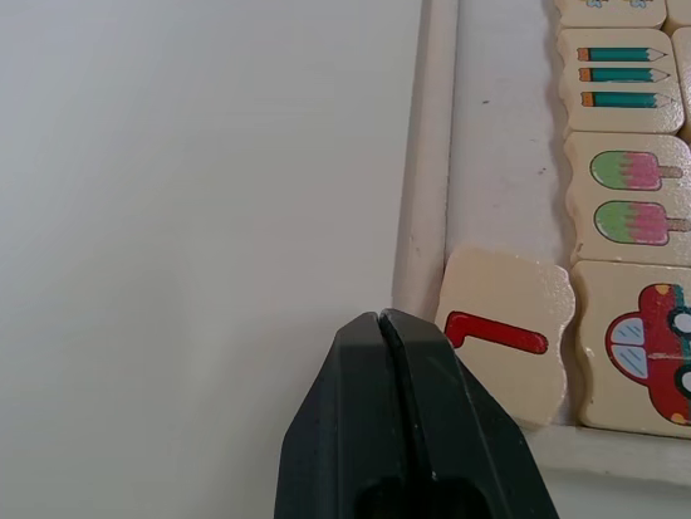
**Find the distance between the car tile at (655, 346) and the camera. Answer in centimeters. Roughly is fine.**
roughly 10 centimeters

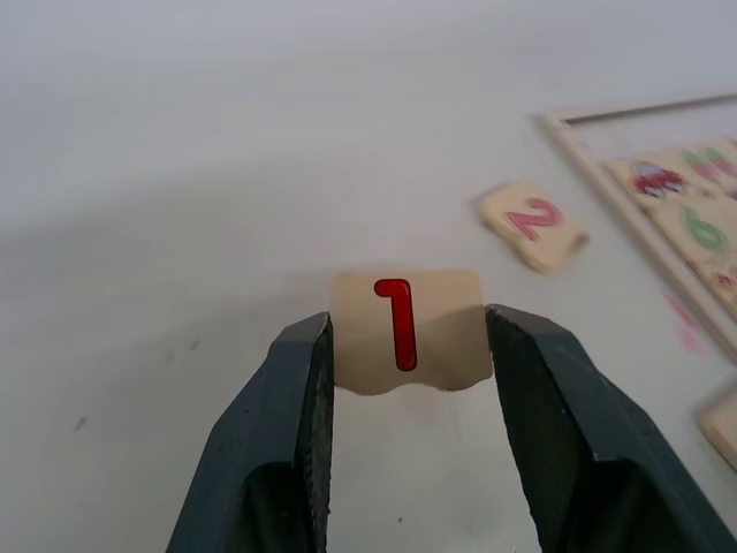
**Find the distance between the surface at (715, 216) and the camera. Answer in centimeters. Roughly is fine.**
roughly 18 centimeters

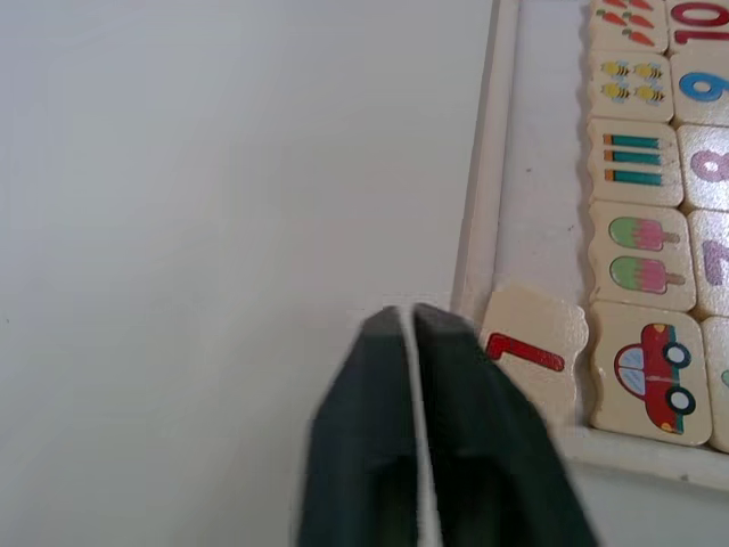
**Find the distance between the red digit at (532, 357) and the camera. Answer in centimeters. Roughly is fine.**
roughly 12 centimeters

